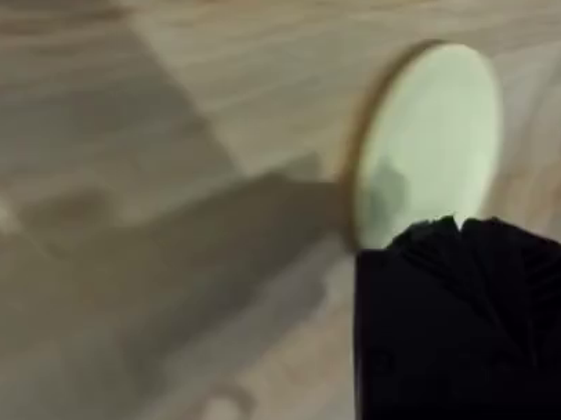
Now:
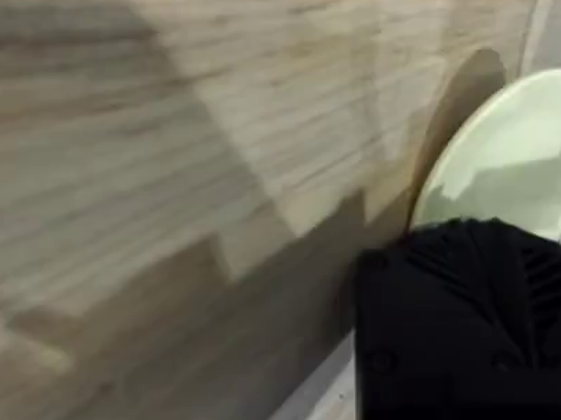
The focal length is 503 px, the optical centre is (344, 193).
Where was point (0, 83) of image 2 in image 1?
out of view
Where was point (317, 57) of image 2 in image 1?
[226, 4]
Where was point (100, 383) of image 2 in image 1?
[41, 241]
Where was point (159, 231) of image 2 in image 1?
[82, 131]
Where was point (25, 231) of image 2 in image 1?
out of view
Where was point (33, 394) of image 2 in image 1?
out of view
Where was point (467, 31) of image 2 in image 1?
out of view
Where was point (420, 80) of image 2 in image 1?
[360, 32]
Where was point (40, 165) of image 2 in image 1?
out of view
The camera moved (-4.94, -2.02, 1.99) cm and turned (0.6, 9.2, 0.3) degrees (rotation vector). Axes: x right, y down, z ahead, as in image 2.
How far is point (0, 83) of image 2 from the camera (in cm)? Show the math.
Same point in image 1: out of view, so can't triangulate
Depth by eye ≈ 6.3 cm
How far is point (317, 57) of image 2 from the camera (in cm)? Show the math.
Same point in image 1: (226, 4)
Lens distortion: small
Without the rotation = (226, 4) rotated by (-0.6, -9.2, -0.3) degrees = (136, 1)
Disparity in x = 136 - 317 = -181 px
Pixels from centre = 136 - 344 = -208 px
Depth = (focal length · move right - pixels from centre · move ahead) / disparity = (503 · (-4.94) - (-208) · 1.99) / (-181) = (-2484.82 - (-413.92)) / (-181) = -2070.9 / (-181) = 11.4 cm
